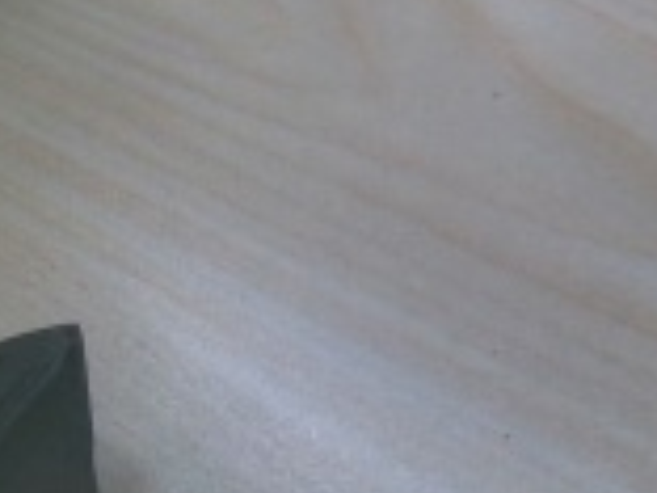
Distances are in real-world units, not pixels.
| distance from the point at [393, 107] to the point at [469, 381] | 44 mm |
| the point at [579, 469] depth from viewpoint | 102 mm |
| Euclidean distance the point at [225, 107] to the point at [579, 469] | 70 mm |
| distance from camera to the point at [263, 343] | 113 mm |
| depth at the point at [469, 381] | 108 mm |
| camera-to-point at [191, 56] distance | 140 mm |
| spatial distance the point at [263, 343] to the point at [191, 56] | 50 mm |
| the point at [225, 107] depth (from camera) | 134 mm |
